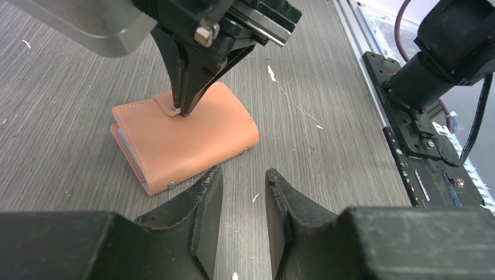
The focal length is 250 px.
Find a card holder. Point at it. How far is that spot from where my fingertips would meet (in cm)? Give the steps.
Where the fingertips would meet: at (243, 171), depth: about 14.9 cm
Card holder: at (172, 145), depth: about 19.2 cm
Ahead = object depth - fingertip depth = 19.2 - 14.9 = 4.3 cm
Right of the fingertips: about -5.4 cm
Down from the fingertips: about -1.5 cm
Total distance = sqrt(ahead^2 + right^2 + down^2) = sqrt(4.3^2 + (-5.4)^2 + (-1.5)^2) = 7.1 cm
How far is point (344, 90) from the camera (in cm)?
34.8
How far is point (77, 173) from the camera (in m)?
0.179
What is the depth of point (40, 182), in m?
0.169
